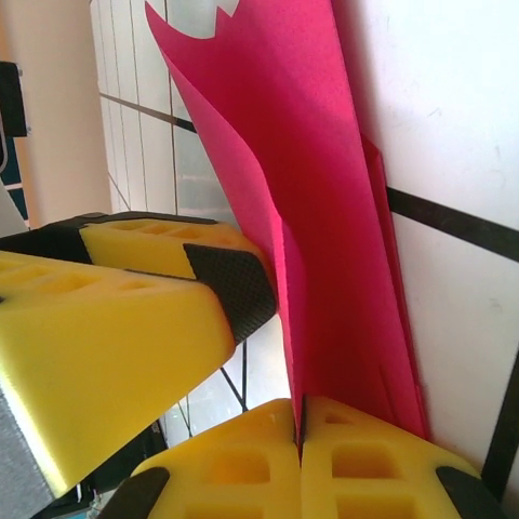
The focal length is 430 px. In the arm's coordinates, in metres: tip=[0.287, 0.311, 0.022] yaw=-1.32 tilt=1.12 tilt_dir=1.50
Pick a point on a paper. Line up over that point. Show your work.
Paper: pixel (303, 162)
Spot straight below the gripper: (301, 421)
Gap right in the picture: about -0.003 m
Gap up in the picture: about 0.056 m
Picture right, in the arm's axes = (cos(yaw), sin(yaw)) = (cos(-1.32), sin(-1.32)) = (0.248, -0.969)
Picture up, in the arm's axes = (-sin(yaw), cos(yaw)) = (0.969, 0.248)
Move = gap right * picture right + gap up * picture up = -0.003 * (0.248, -0.969) + 0.056 * (0.969, 0.248) = (0.054, 0.017) m
New position = tip + move = (0.287, 0.311) + (0.054, 0.017) = (0.341, 0.328) m
Length of the move = sqrt(0.054^2 + 0.017^2) = 0.057 m
Already lined up (within 0.02 m)? 0.057 >= 0.02, so no
